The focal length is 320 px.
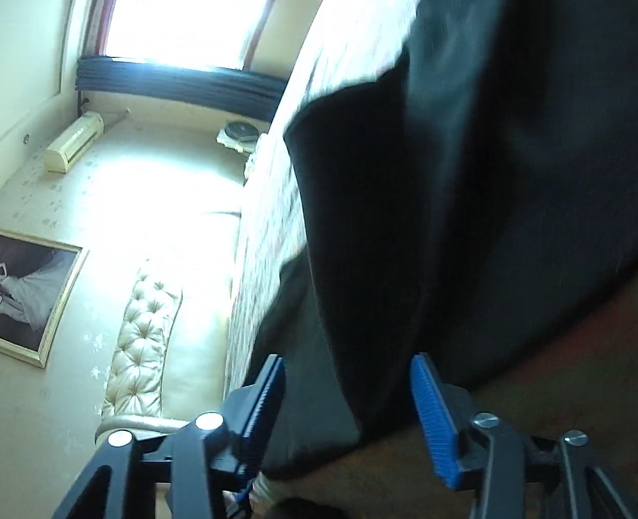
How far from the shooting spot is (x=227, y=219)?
183.9 centimetres

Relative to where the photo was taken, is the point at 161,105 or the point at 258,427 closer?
the point at 258,427

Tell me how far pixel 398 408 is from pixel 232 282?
1491mm

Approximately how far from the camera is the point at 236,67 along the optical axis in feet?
9.035

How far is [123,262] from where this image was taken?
1745 millimetres

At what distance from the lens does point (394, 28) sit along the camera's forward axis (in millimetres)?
202

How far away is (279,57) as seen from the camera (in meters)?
2.674

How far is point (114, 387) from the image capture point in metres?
1.094

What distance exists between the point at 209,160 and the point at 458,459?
118.63 inches

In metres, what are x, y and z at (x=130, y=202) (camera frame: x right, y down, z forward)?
(-1.449, -0.451, 2.084)

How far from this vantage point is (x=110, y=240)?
1.820 metres

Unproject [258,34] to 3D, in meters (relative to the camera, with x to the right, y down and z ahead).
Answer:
(-0.648, -2.209, 2.480)

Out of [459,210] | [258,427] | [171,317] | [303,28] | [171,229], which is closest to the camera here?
[258,427]

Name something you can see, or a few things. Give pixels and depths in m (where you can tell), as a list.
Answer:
- cream tufted headboard (149, 344): 1.264 m
- pants (527, 153)
- framed photograph (16, 298)
- wall air conditioner (75, 141)

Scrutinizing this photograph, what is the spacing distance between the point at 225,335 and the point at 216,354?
104mm

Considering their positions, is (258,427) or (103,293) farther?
(103,293)

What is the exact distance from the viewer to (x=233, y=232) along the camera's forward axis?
176.4 cm

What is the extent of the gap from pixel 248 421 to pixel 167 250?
1.783m
